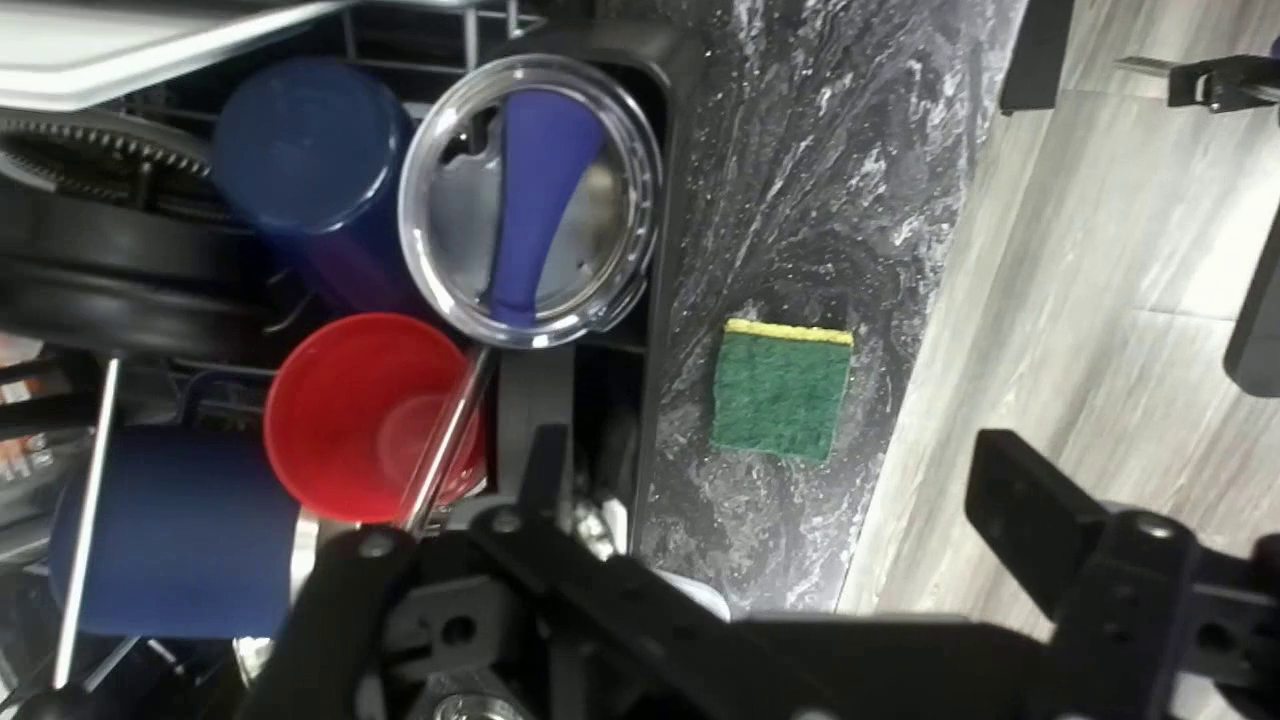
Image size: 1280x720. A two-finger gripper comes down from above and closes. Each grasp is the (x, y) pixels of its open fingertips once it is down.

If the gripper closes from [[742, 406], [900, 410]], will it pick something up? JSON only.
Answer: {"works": false, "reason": "finger_hits_object"}

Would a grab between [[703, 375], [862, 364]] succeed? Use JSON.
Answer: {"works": true}

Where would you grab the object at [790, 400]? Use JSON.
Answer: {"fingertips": [[698, 375], [854, 393]]}

